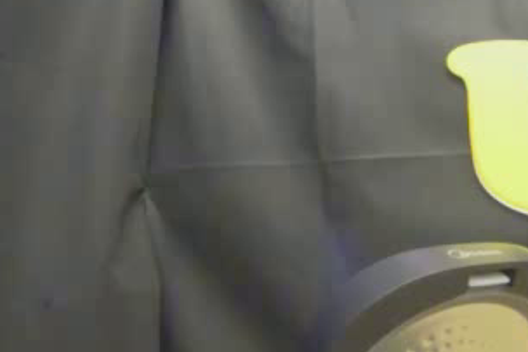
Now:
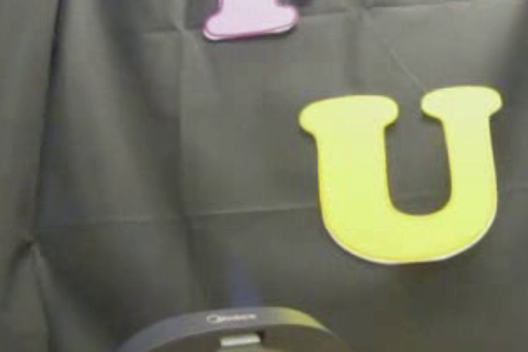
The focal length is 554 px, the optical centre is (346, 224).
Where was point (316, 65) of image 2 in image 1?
[461, 8]
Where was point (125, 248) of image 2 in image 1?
[252, 196]
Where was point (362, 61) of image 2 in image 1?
[508, 7]
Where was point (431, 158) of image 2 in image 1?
out of view
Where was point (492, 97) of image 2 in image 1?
out of view
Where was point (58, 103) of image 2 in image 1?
[173, 42]
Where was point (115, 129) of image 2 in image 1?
[240, 69]
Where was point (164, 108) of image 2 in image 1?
[296, 48]
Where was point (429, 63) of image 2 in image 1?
out of view
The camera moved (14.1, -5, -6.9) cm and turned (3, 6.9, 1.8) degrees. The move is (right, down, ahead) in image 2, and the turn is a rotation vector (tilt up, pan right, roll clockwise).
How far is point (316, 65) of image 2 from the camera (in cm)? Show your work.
In image 1: (461, 8)
Lens distortion: too large to triangulate
Depth ≈ 101.9 cm
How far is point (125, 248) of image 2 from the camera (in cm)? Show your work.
In image 1: (252, 196)
Lens distortion: too large to triangulate
Depth ≈ 98.7 cm
